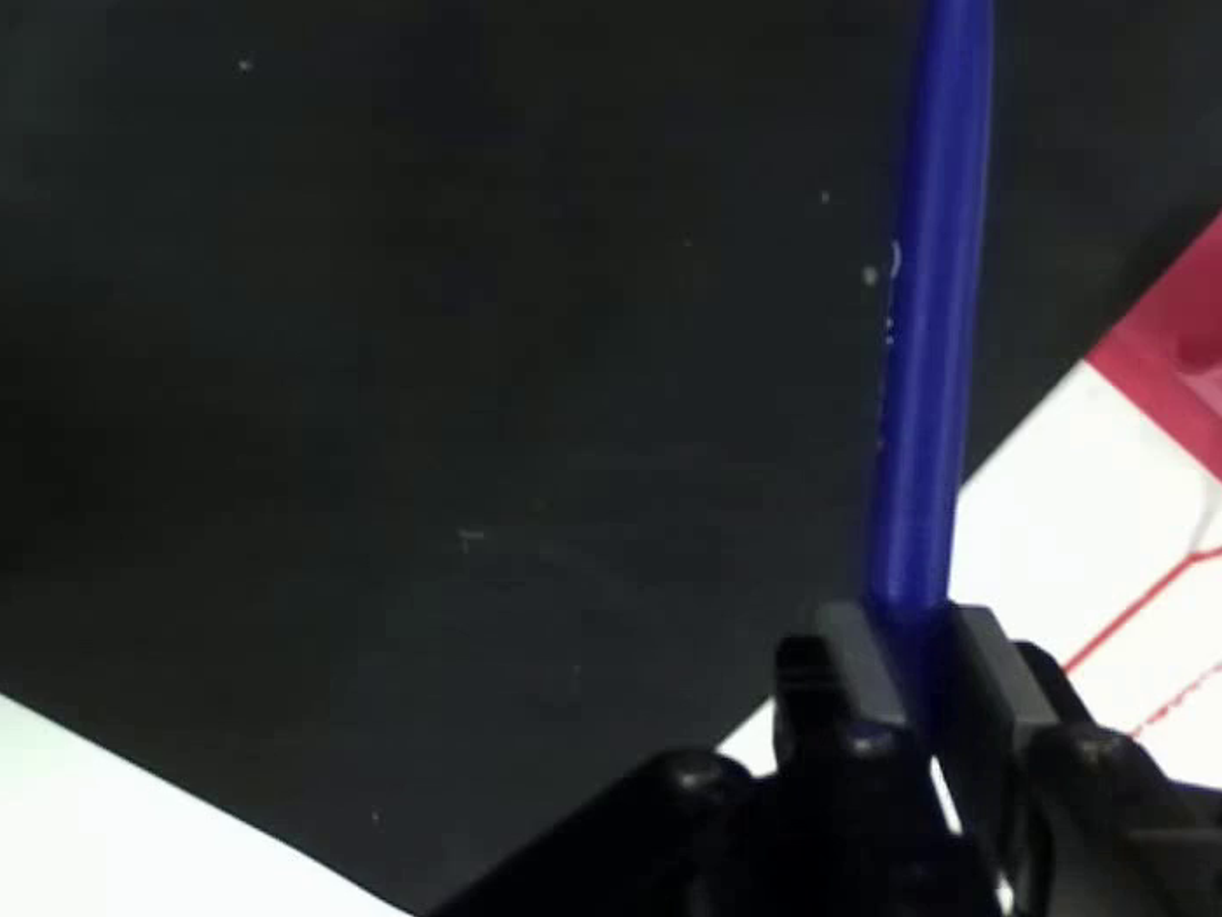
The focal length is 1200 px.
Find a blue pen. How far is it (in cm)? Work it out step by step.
Position in the image: (945, 158)
Edge pixels: (893, 279), (976, 287)
Size in pixels = √((976 − 893)² + (287 − 279)²) = 83 px
Real size ≈ 1.1 cm
Depth = focal length × real size ÷ size in pixels = 1200 × 1.1 ÷ 83 = 15.9 cm
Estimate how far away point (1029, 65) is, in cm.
19.9
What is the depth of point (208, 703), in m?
0.246
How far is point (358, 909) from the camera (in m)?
0.274
